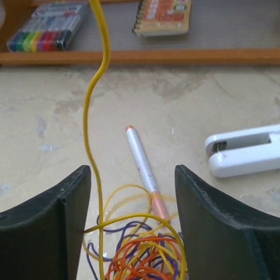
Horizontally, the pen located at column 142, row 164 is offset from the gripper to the right.
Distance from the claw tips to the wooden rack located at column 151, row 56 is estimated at 0.245 m.
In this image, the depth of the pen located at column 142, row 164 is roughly 0.278 m.
